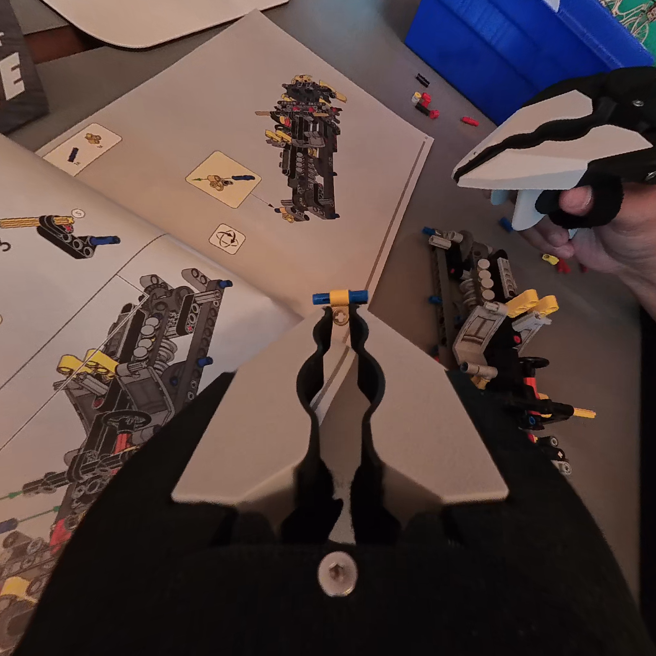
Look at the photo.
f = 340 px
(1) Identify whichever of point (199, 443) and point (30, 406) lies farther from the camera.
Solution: point (30, 406)
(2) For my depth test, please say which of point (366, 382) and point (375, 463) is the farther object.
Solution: point (366, 382)
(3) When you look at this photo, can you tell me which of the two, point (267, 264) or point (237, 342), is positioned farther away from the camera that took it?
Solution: point (267, 264)
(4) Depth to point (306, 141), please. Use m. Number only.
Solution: 0.266
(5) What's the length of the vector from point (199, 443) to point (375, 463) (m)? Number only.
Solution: 0.039
